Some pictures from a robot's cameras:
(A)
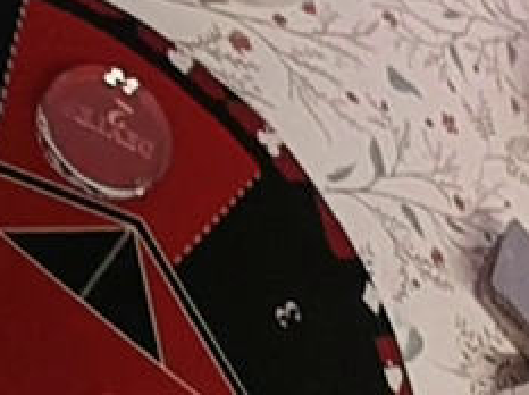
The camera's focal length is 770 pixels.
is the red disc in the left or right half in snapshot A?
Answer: left
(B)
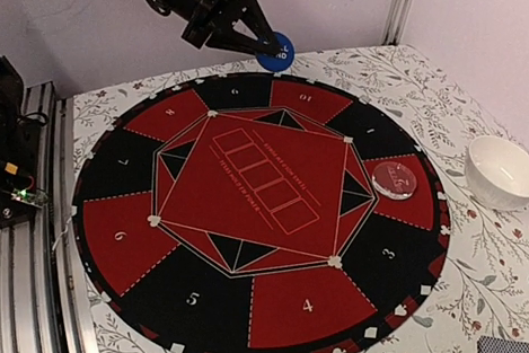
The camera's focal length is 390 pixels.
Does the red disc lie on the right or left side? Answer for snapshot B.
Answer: right
